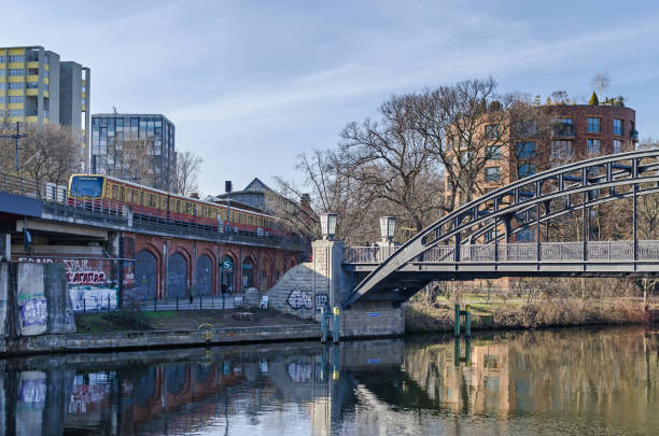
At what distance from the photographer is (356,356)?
37.6m

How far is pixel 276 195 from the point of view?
57469 mm

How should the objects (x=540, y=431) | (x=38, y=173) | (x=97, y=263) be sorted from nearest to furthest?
(x=540, y=431), (x=97, y=263), (x=38, y=173)

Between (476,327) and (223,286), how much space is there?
63.1 ft

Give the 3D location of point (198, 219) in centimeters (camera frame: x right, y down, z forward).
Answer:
(-1046, 9, 5931)

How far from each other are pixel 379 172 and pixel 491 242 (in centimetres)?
1554

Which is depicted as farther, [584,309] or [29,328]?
[584,309]

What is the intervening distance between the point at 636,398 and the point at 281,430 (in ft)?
45.4

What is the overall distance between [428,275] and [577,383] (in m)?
11.3

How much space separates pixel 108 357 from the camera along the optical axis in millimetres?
33938

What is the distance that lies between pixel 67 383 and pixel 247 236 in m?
34.9

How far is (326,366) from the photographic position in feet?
113

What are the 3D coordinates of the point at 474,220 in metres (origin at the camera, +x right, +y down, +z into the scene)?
(7.27, 0.11, 37.22)

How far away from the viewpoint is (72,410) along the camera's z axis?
24188 mm

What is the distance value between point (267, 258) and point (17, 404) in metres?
44.1

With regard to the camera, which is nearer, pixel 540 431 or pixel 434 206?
pixel 540 431

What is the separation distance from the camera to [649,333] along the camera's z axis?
49250mm

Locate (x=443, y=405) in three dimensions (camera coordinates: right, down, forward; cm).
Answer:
(400, 660, 2612)

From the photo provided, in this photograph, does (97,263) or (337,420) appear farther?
(97,263)

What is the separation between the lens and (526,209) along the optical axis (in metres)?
36.5

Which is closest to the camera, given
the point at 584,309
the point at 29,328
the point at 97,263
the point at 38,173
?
the point at 29,328

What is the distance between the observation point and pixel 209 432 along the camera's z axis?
21688 millimetres

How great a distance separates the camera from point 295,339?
137 ft
